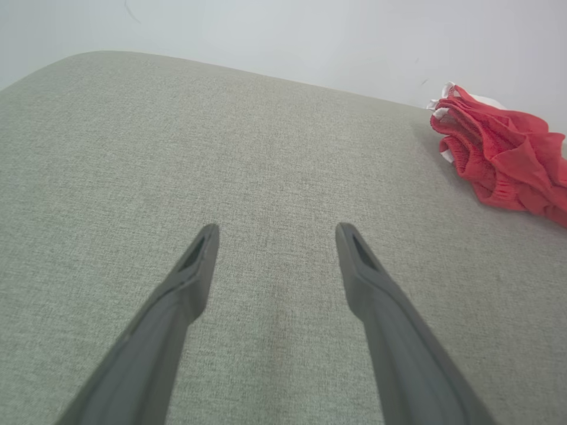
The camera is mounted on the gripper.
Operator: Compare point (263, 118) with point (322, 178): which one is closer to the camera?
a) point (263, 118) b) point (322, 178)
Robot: b) point (322, 178)
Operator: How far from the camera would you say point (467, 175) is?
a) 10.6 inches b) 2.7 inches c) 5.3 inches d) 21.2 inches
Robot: a) 10.6 inches
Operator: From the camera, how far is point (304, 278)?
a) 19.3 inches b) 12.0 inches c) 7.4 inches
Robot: c) 7.4 inches
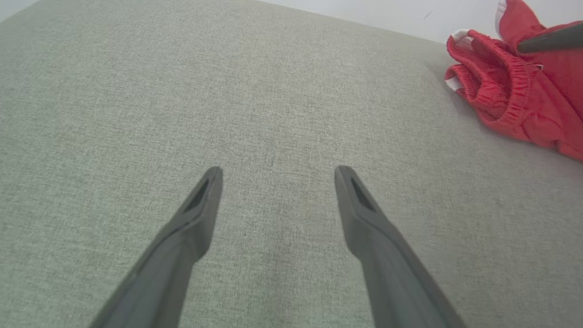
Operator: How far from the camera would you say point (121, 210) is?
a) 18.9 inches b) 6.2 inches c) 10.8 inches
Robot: b) 6.2 inches
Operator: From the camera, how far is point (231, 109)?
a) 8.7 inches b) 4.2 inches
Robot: a) 8.7 inches
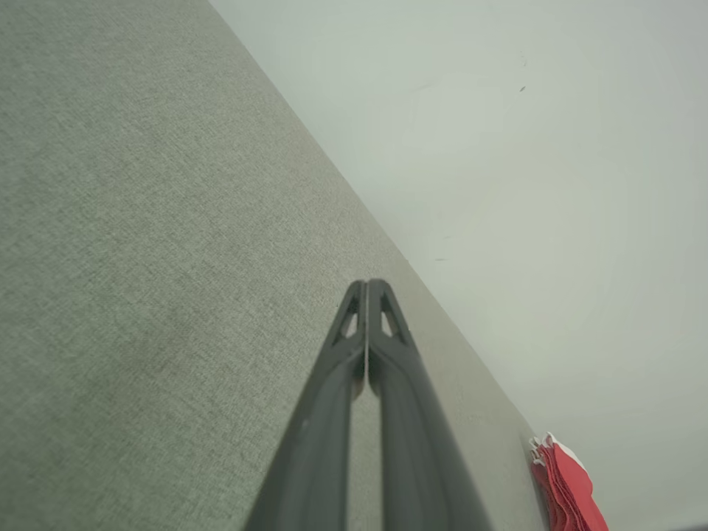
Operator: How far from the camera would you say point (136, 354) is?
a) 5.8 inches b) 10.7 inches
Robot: a) 5.8 inches
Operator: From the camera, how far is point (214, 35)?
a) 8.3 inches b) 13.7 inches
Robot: b) 13.7 inches
